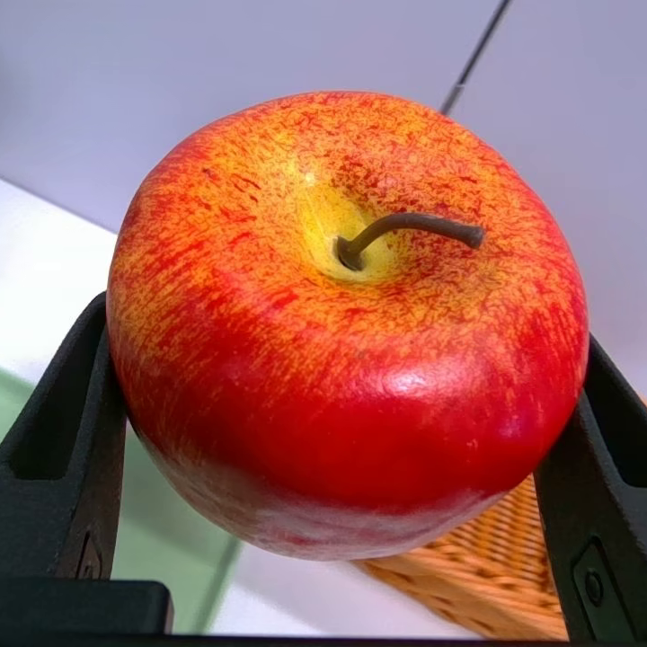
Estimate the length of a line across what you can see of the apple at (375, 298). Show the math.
Real size ≈ 6.9 cm
Edges: (145, 443), (538, 197)
Size in the image = √((538 − 145)² + (443 − 197)²) = 464 px
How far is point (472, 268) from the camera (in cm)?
7.9
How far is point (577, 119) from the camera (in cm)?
31.8
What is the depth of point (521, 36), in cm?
30.4
